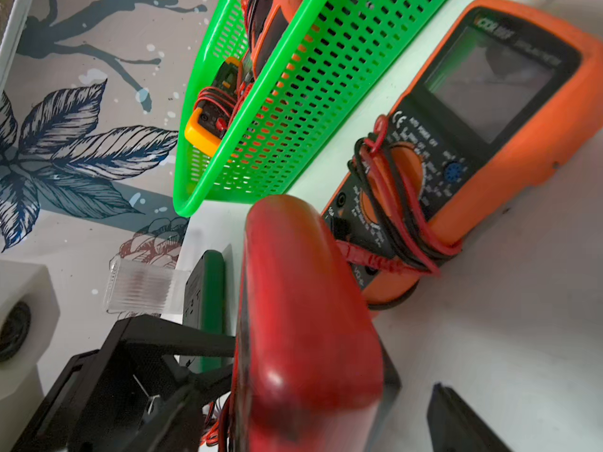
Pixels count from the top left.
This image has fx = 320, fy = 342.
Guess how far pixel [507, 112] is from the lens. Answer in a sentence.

By my estimate, pixel [507, 112] is 130 millimeters from the camera.

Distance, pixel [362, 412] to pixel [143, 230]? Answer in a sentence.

A string stretched from pixel [362, 412] to pixel [143, 230] would measure 707 millimeters.

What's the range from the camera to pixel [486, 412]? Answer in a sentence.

Measured from the camera, pixel [486, 412] is 148 millimeters away.

